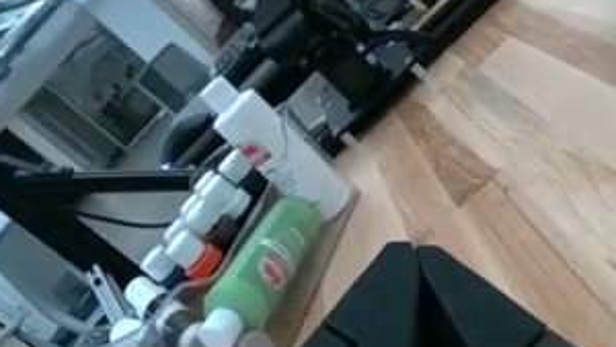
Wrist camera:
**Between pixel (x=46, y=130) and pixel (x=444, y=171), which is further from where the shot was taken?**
Pixel (x=46, y=130)

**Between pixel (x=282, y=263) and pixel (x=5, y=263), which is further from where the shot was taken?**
Pixel (x=5, y=263)

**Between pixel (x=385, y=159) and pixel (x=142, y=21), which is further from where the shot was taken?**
Pixel (x=142, y=21)

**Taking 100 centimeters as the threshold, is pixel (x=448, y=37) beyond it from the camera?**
No

